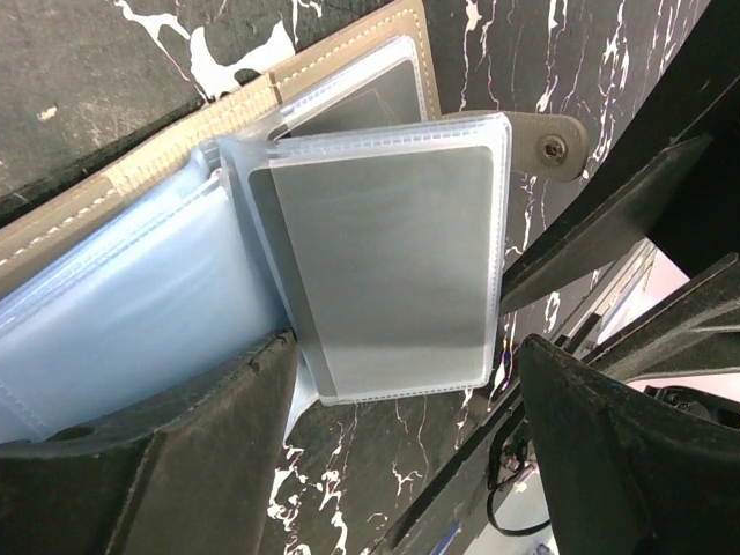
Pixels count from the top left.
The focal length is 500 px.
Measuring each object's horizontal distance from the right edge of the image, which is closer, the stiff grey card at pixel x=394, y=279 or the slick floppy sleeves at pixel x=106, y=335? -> the stiff grey card
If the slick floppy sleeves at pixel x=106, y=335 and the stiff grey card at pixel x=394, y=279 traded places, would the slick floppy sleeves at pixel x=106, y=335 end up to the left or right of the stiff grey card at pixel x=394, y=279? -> right
